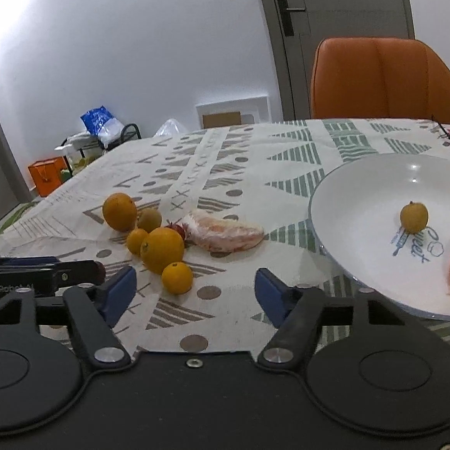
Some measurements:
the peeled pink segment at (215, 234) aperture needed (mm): 31
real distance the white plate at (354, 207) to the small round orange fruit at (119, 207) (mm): 234
